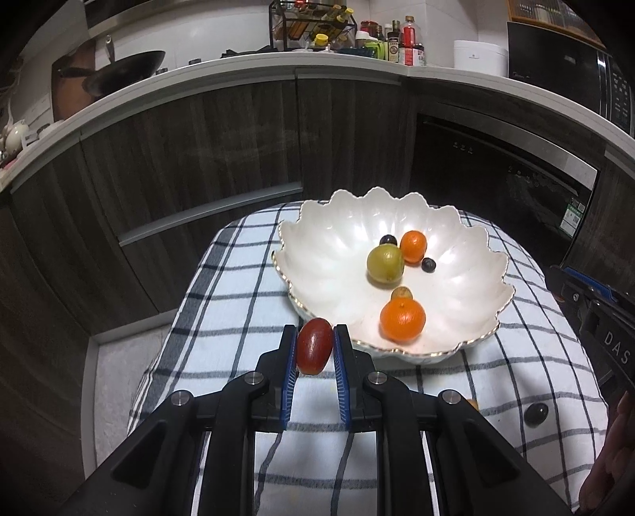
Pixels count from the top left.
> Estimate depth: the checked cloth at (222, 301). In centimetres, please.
I'd say 28.7 centimetres.
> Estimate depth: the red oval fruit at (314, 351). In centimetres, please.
I'd say 10.5 centimetres.
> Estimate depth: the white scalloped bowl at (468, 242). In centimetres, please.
I'd say 30.0 centimetres.
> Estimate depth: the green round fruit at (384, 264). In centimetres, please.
I'd say 27.3 centimetres.
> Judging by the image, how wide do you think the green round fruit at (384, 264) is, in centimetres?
4.5 centimetres
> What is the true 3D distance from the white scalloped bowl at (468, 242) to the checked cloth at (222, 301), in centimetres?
34.5 centimetres or so.
